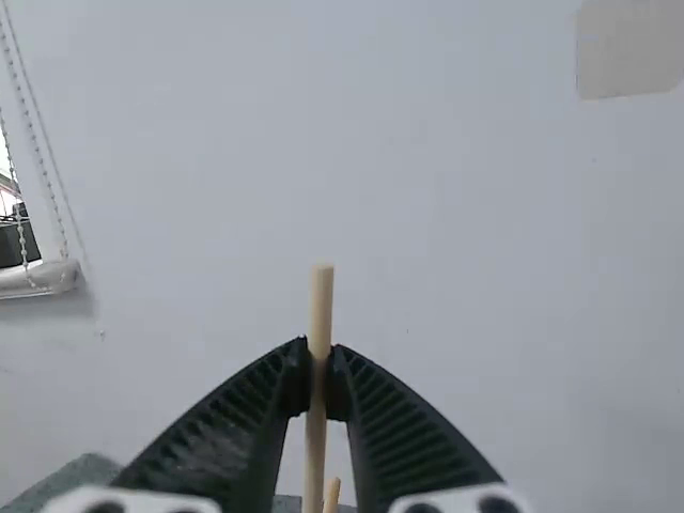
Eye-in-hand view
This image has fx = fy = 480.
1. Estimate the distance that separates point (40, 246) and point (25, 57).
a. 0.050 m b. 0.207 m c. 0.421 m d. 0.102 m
b. 0.207 m
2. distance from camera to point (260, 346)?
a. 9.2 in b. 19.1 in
b. 19.1 in
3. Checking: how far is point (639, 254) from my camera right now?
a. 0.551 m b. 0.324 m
b. 0.324 m
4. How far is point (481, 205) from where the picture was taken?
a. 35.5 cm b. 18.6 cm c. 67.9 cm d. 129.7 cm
a. 35.5 cm
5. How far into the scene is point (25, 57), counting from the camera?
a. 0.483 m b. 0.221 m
a. 0.483 m
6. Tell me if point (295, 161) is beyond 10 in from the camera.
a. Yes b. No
a. Yes
